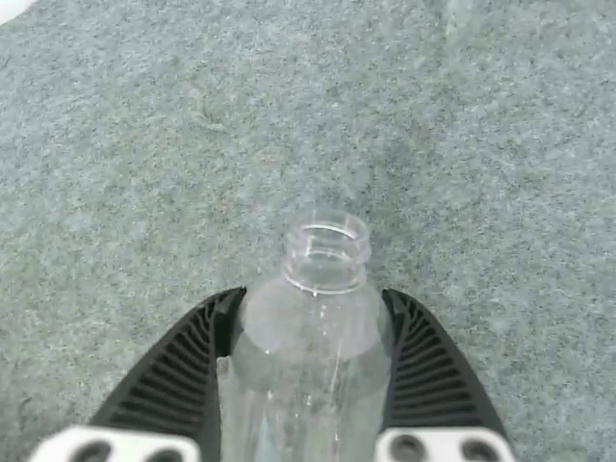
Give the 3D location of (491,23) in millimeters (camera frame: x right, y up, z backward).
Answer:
(100, 118, -248)

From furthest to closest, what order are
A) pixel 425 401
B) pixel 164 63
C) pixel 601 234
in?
pixel 164 63 → pixel 601 234 → pixel 425 401

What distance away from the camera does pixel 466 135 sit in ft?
0.75

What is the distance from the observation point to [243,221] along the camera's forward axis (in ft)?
0.79

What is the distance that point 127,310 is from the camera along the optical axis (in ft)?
0.78

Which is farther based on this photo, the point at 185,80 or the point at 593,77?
the point at 185,80

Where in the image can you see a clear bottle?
[313,332]

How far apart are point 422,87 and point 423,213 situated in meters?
0.08

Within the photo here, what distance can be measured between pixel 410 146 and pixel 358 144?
0.03m

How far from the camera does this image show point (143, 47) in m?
0.30

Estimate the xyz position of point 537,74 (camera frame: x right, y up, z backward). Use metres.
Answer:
(0.118, 0.084, -0.232)

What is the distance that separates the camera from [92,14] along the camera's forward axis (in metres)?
0.32

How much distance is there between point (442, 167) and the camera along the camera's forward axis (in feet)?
0.74

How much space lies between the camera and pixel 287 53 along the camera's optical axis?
27.1cm

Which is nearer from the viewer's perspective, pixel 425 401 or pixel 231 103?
pixel 425 401

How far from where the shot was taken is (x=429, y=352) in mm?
103

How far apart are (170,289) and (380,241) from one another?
116 mm

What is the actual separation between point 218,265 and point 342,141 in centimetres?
9.7
